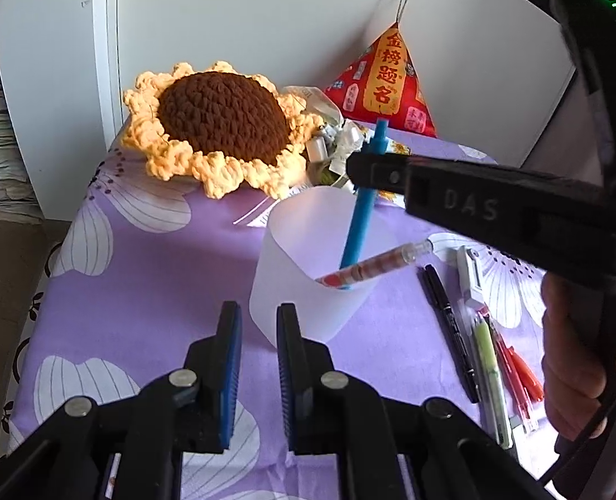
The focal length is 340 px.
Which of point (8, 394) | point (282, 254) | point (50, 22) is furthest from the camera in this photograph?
point (8, 394)

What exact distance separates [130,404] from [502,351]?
311 mm

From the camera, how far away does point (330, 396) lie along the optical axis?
7.6 cm

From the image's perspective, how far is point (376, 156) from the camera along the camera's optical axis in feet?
0.517

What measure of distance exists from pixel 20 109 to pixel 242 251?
0.613 metres

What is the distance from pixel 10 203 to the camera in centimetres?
71.1

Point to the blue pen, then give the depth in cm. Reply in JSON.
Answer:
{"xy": [361, 222], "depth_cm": 18.5}

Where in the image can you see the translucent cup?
(307, 275)

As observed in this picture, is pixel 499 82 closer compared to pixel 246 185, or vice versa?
pixel 246 185

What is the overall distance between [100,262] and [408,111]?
0.486 metres

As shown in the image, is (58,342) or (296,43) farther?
(296,43)

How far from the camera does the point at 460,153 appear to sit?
0.498 metres

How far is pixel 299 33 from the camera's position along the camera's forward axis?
52.6 centimetres

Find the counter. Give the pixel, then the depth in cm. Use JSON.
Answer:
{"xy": [149, 286], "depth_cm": 23.6}

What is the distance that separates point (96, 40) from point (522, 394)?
2.475ft

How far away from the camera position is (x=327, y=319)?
19.7cm

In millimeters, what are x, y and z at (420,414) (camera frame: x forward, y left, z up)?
(71, -27, -39)

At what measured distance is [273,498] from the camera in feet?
0.552

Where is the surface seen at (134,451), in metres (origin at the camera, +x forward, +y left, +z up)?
(0.049, 0.030, -0.038)

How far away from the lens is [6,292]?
0.621 m
